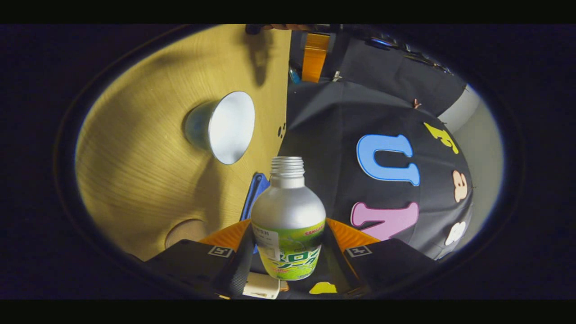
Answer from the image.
* **closest between the spot at pixel (269,149) and the spot at pixel (174,167):** spot at pixel (174,167)
* **lens-to-spot at pixel (365,125) distance (cm):** 54.3
* **depth of the spot at pixel (328,135) (cm):** 60.0
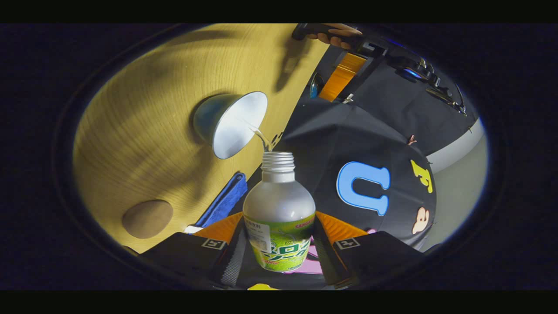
* **closest between the spot at pixel (174,168) and the spot at pixel (375,205):** spot at pixel (174,168)
* **lens-to-spot at pixel (295,253) distance (cm):** 10.5
* **depth of the spot at pixel (266,252) (cm):** 10.2
